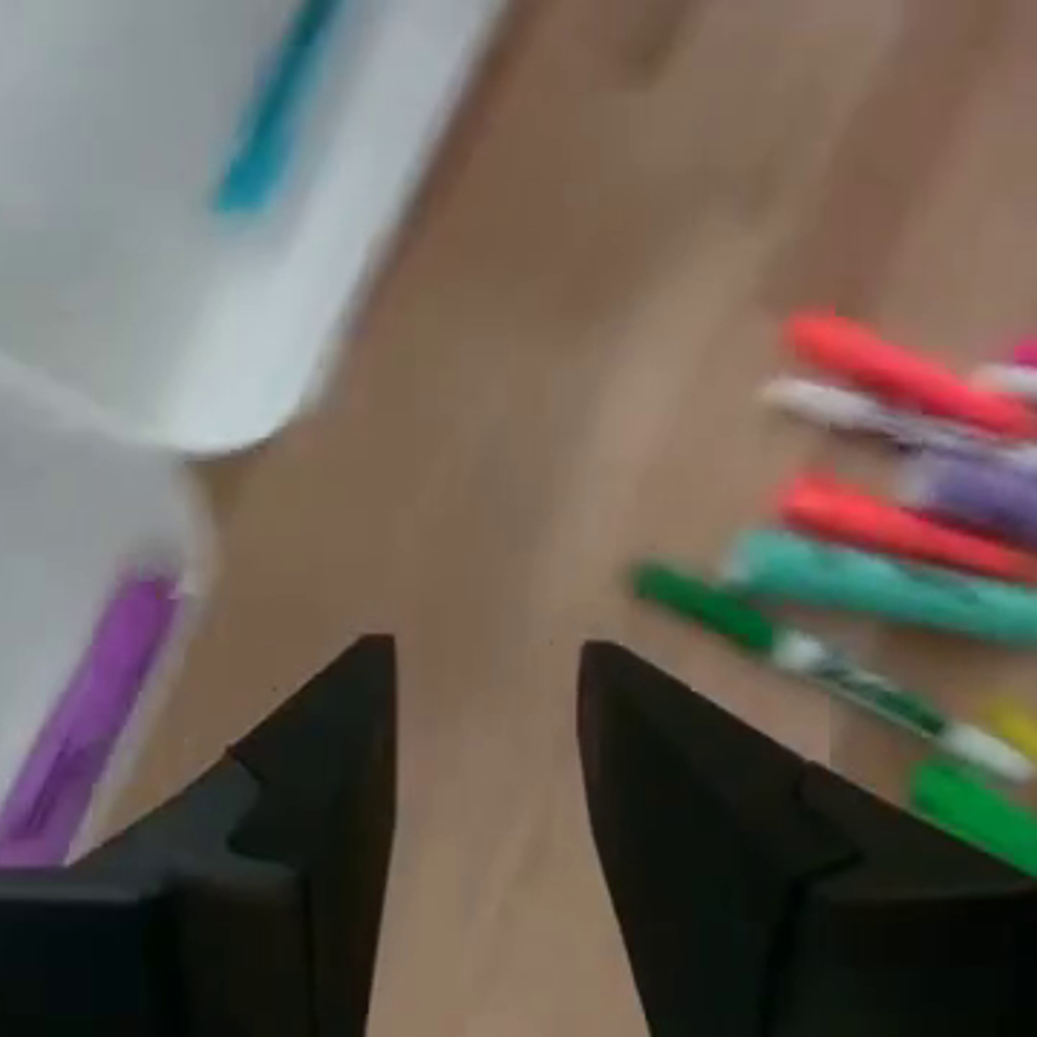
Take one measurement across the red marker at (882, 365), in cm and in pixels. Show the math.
Physical size ≈ 8.4 cm
Opposite edges: (790, 322), (1035, 437)
Size in pixels = sqrt((1035 - 790)^2 + (437 - 322)^2) = 271 px
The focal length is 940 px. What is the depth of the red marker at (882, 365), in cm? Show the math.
Depth = focal length * physical size / size in pixels = 940 * 8.4 / 271 = 29.1 cm
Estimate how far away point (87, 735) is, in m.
0.24
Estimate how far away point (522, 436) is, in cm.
26.7
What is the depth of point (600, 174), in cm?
27.4
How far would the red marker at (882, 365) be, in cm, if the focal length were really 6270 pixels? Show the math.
Depth = focal length * physical size / size in pixels = 6270 * 8.4 / 271 = 194.3 cm
